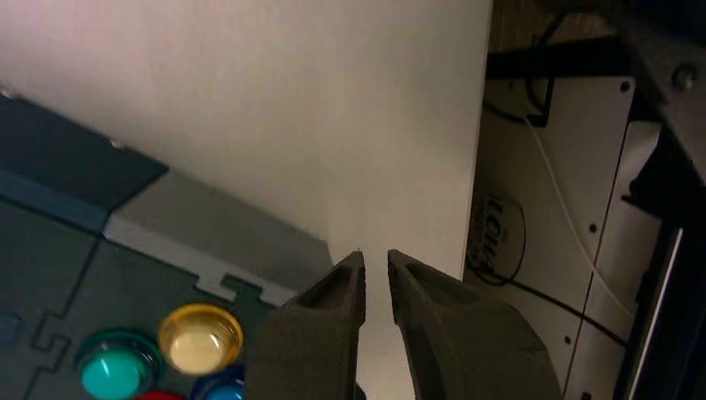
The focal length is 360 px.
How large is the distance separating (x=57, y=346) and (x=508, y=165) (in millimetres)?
505

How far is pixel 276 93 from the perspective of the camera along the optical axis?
0.672ft

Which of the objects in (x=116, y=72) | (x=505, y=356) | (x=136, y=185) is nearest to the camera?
(x=505, y=356)

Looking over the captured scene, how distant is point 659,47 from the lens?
125 millimetres

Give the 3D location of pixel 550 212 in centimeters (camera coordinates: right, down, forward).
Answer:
(24.2, 1.3, 43.8)

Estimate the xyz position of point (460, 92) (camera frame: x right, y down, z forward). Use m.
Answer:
(0.068, -0.068, 0.227)

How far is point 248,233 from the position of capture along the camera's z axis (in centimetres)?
18.3

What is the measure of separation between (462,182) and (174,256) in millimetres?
183

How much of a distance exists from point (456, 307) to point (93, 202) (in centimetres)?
13.0

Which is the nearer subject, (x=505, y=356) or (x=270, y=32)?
(x=505, y=356)

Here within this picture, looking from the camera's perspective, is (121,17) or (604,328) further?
(604,328)

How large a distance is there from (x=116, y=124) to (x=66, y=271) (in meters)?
0.093

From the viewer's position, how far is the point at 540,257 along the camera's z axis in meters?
0.460

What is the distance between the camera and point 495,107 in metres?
0.516

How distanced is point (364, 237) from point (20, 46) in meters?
0.209

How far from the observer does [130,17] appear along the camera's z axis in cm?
18.0

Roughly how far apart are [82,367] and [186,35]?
0.161 m

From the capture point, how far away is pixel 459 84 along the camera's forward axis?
0.738ft

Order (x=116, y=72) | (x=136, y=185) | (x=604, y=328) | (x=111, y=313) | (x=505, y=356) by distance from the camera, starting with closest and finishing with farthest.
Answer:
(x=505, y=356), (x=111, y=313), (x=136, y=185), (x=116, y=72), (x=604, y=328)

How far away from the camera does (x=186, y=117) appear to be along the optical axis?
0.655ft

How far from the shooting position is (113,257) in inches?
5.33

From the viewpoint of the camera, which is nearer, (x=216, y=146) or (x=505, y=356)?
(x=505, y=356)

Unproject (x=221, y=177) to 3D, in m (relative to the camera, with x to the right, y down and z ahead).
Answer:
(-0.077, -0.014, 0.213)
